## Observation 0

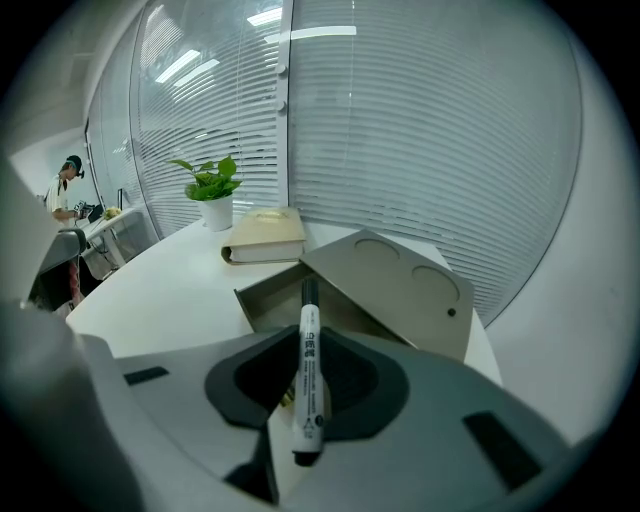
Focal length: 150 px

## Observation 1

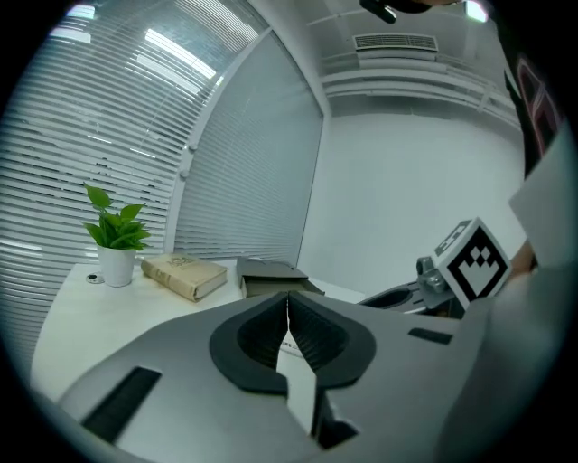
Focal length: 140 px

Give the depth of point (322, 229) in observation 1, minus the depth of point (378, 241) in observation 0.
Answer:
101.7 cm
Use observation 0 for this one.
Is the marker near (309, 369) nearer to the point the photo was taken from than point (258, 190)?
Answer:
Yes
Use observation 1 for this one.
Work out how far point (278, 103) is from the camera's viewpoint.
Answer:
70.8 cm
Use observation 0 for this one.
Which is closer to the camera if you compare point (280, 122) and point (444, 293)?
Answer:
Point (444, 293)
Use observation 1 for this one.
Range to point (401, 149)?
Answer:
107.8 cm
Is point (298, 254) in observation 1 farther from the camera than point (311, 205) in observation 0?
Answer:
Yes
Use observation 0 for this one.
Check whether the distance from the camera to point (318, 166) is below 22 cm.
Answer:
No
